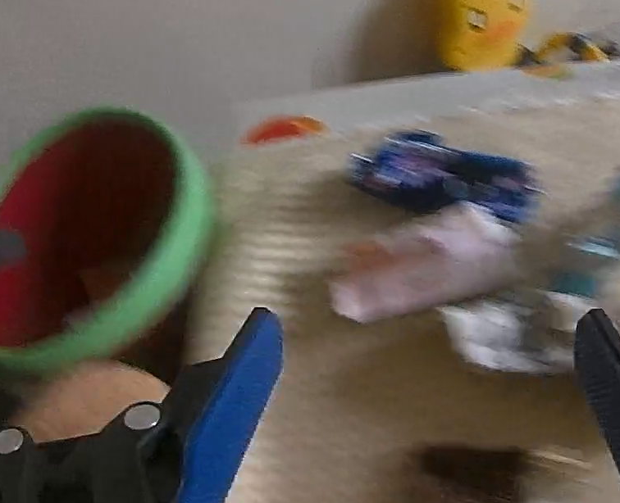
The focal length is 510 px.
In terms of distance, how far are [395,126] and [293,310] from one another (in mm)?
170

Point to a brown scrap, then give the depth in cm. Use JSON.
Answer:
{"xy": [486, 491], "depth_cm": 22.2}

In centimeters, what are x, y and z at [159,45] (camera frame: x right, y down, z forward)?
(-20.1, -24.8, 58.1)

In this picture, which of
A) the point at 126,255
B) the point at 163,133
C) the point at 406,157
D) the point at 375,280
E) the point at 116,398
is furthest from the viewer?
the point at 126,255

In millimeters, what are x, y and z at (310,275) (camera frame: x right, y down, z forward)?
(0, 16, 326)

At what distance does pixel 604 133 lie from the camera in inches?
13.35

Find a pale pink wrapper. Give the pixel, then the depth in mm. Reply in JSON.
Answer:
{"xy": [421, 270], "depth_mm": 276}

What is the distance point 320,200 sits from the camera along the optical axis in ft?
1.163

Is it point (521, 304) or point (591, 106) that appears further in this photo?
point (591, 106)

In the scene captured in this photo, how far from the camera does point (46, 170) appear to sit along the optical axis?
0.441m

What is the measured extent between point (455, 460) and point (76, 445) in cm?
20.6

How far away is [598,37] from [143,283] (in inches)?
44.87

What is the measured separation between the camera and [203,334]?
0.299 m

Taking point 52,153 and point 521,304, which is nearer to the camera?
point 521,304

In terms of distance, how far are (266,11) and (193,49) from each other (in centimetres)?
10.9

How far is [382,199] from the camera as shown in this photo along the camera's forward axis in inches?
13.22

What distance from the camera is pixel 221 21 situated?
0.594 m

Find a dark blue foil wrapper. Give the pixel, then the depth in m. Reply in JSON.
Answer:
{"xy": [437, 176], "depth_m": 0.315}

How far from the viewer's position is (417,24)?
28.93 inches

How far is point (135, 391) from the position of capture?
0.255m
